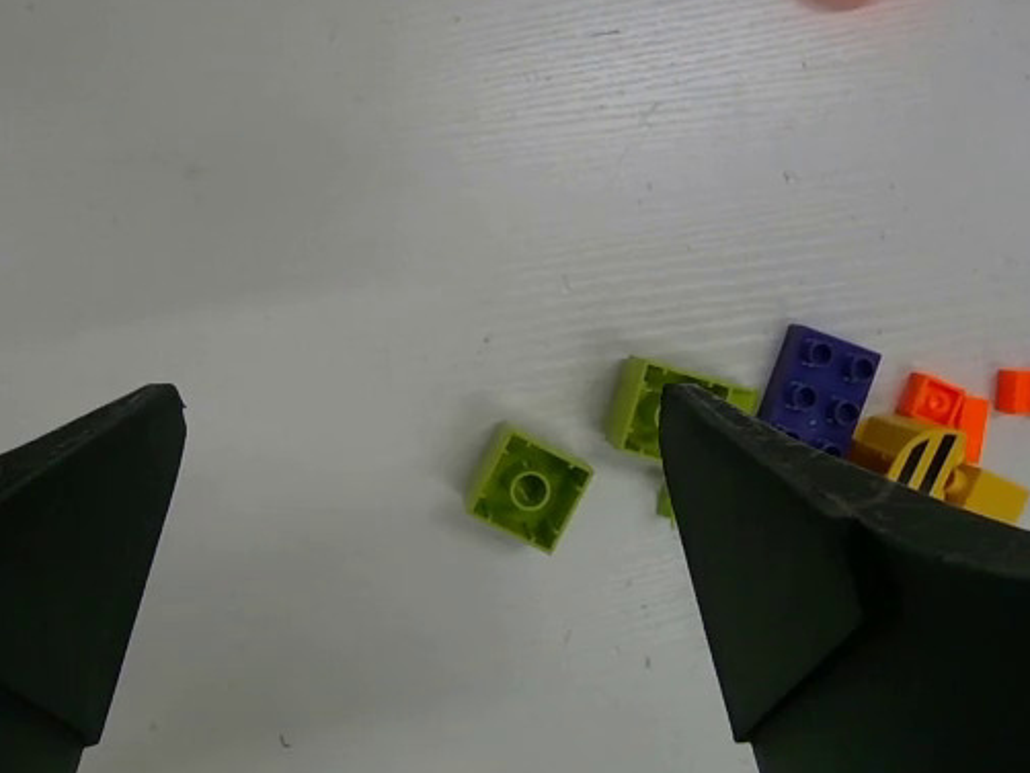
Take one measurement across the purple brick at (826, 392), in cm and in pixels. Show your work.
Physical size ≈ 3.4 cm
Opposite edges: (772, 373), (863, 406)
Size in pixels = √((863 - 772)² + (406 - 373)²) = 97 px
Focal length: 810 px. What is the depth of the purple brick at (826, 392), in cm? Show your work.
Depth = focal length × physical size / size in pixels = 810 × 3.4 / 97 = 28.4 cm
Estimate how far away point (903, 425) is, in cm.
27.2
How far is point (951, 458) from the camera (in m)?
0.26
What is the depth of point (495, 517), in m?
0.27
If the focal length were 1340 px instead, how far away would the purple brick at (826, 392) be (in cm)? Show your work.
Depth = focal length × physical size / size in pixels = 1340 × 3.4 / 97 = 47.0 cm
